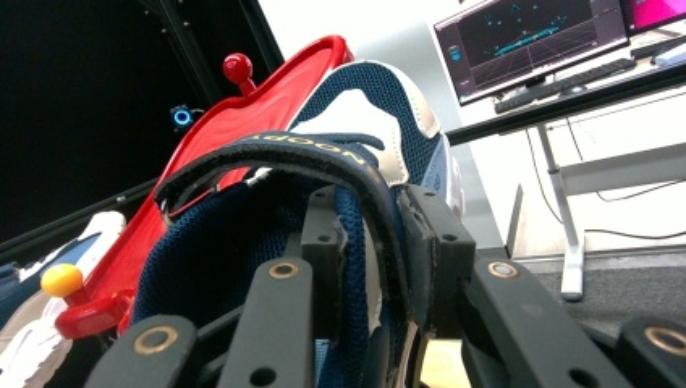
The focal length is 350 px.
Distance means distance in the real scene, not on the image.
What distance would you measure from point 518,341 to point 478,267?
0.84 inches

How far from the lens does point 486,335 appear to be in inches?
2.58

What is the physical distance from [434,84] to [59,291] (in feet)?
4.98

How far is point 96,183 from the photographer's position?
3.802ft

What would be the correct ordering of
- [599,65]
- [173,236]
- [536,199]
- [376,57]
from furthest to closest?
[536,199], [376,57], [599,65], [173,236]

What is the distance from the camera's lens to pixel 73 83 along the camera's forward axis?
115.6 centimetres

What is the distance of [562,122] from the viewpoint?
1.55 metres

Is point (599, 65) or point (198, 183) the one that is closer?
point (198, 183)

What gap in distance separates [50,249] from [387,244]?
128.1cm

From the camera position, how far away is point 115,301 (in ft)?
0.92

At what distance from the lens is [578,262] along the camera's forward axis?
57.51 inches

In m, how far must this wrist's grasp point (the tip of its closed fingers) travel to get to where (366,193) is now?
0.03

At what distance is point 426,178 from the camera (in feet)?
0.48

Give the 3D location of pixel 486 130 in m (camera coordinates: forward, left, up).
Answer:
(0.970, -0.401, 0.179)

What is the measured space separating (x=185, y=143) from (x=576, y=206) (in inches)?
67.56

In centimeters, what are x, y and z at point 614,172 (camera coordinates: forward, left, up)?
(140.4, -109.9, 9.0)

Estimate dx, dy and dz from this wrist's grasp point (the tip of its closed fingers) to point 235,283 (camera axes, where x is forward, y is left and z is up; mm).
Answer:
(12, 47, -23)

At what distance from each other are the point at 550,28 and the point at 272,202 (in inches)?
61.89

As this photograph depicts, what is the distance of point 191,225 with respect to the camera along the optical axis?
99 mm

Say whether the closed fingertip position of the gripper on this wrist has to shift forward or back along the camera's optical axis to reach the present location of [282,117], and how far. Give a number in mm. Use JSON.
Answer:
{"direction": "forward", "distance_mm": 196}

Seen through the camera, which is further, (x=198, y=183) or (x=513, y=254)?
(x=513, y=254)

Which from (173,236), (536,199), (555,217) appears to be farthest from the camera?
(536,199)

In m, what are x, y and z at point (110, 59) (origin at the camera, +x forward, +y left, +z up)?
(1.255, 0.832, 0.489)

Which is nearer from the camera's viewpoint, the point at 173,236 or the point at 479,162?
the point at 173,236

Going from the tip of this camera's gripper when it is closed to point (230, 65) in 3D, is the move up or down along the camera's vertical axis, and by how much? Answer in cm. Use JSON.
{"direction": "up", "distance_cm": 14.9}

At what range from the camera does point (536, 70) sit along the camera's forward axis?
1.39m

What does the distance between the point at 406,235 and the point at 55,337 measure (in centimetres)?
42.3
